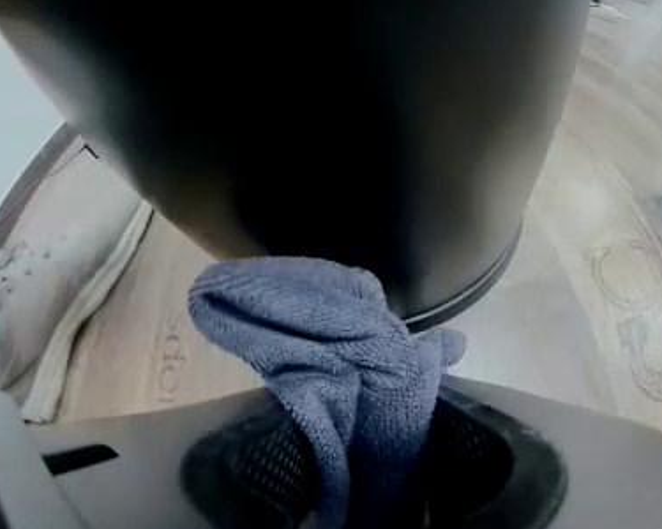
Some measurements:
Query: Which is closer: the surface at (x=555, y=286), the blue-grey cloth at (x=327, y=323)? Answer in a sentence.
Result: Of the surface at (x=555, y=286) and the blue-grey cloth at (x=327, y=323), the one in front from the camera's view is the blue-grey cloth at (x=327, y=323).
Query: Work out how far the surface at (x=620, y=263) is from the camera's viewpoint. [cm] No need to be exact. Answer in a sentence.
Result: The camera is separated from the surface at (x=620, y=263) by 11 cm.
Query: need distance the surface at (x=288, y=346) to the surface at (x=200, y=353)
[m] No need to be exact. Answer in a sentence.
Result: The direct distance between the surface at (x=288, y=346) and the surface at (x=200, y=353) works out to 0.14 m.
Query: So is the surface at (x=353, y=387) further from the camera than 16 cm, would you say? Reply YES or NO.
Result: NO.
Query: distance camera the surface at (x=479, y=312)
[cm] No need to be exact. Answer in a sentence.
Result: From the viewpoint of this photo, the surface at (x=479, y=312) is 14 cm away.
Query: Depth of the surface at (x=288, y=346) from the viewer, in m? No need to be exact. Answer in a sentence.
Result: The estimated depth of the surface at (x=288, y=346) from the camera is 0.08 m.
